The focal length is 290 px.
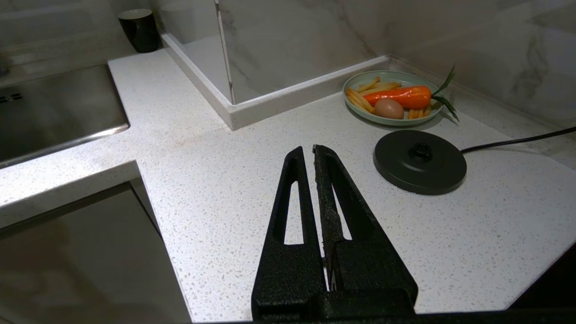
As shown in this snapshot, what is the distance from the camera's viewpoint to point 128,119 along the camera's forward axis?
59.0 cm

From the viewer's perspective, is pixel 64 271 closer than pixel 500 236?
No

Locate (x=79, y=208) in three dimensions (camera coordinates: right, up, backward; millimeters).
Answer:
(-361, -81, -503)

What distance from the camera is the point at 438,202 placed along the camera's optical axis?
16.19 inches

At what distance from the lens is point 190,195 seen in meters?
0.436

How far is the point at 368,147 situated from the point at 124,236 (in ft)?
1.683

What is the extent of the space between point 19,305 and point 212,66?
1.924 feet

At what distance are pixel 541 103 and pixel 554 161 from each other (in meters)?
0.100

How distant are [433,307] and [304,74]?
1.486ft

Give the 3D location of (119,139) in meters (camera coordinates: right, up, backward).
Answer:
(-0.314, 0.042, -0.543)

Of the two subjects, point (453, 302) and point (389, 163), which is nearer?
point (453, 302)

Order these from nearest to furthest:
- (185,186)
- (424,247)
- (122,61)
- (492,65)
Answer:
(424,247), (185,186), (492,65), (122,61)

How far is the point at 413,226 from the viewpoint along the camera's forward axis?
0.385 meters

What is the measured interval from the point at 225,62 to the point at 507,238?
0.481m

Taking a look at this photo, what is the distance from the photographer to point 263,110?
0.568 meters

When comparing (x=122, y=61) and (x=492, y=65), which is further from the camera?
(x=122, y=61)

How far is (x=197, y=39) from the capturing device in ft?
1.880

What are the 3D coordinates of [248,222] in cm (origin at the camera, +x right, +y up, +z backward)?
(-5.4, -8.2, -39.7)

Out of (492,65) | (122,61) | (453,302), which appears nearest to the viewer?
(453,302)

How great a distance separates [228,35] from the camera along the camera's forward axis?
1.514 feet

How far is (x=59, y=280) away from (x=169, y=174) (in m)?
0.350

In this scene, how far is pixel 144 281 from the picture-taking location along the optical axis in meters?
0.713

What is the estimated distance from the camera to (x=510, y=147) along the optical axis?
19.49 inches
